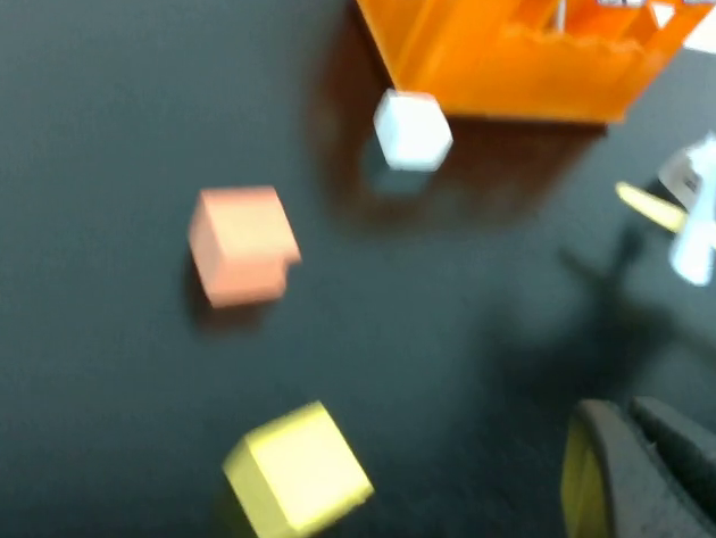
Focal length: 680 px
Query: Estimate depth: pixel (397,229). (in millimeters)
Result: Maybe 401 mm.
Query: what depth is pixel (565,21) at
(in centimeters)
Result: 48.1 cm.
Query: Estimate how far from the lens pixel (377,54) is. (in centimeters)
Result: Roughly 50.6 cm.
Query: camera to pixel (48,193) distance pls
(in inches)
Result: Somewhere near 13.0 in.
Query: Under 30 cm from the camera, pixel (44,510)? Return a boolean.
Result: true
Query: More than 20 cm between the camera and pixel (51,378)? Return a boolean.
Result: true
